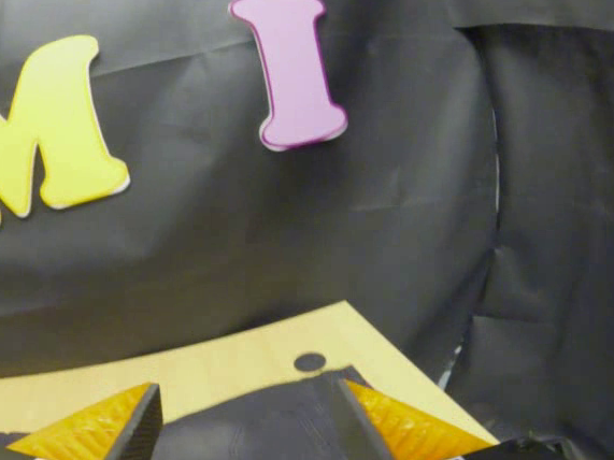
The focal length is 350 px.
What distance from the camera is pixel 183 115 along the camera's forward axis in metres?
0.465

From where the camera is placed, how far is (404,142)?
2.138 ft

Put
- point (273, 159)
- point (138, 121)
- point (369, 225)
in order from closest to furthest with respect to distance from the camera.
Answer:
point (138, 121)
point (273, 159)
point (369, 225)

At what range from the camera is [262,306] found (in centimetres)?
61.0

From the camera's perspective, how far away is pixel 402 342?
78.8 centimetres

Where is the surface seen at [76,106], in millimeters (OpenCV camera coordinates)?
(-327, -214, 403)

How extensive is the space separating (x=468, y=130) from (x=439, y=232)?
27.2 cm

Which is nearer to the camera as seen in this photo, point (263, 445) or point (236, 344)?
point (263, 445)

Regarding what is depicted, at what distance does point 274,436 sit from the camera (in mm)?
364

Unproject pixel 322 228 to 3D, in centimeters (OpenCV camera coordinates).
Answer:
(2.7, -0.3, 61.2)

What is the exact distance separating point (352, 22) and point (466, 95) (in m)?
0.320

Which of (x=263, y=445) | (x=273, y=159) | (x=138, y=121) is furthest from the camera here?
(x=273, y=159)

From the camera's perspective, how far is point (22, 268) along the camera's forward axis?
415mm

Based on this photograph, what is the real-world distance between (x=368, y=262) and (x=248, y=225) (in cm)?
26.3

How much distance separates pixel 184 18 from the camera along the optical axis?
44.2 cm

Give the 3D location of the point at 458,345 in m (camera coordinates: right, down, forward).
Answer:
(0.473, 0.382, 0.940)

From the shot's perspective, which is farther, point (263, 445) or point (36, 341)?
point (36, 341)

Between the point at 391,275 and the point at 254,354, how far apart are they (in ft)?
1.111

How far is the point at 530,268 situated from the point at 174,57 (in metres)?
0.940

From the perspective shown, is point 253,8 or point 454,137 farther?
point 454,137

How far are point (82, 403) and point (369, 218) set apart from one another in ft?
2.076

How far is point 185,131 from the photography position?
1.544 feet

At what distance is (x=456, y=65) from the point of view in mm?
687
